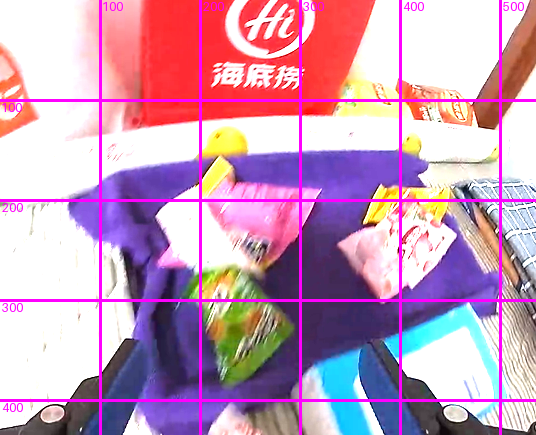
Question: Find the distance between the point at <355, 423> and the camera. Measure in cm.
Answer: 16.6

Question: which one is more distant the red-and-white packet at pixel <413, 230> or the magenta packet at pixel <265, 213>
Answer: red-and-white packet

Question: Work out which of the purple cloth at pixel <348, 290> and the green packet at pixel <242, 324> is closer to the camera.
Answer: green packet

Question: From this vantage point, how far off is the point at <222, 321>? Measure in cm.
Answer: 20.8

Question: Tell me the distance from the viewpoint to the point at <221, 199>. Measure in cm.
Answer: 25.0

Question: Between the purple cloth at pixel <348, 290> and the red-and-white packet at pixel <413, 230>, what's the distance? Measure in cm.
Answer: 9.3

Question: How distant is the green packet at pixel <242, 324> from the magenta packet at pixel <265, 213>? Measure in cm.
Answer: 8.7

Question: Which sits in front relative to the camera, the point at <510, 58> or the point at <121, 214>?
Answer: point at <121, 214>

